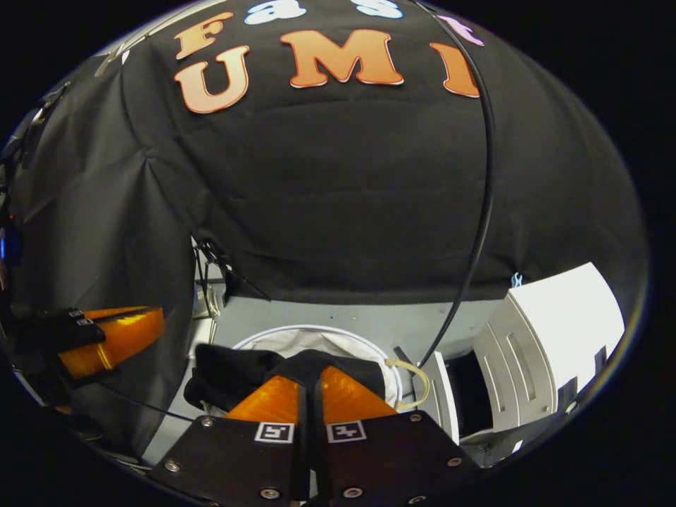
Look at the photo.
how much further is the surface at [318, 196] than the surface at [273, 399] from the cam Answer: 73.2 centimetres.
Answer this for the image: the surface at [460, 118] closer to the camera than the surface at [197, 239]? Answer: Yes.
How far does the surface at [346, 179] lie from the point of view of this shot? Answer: 76.9 centimetres.
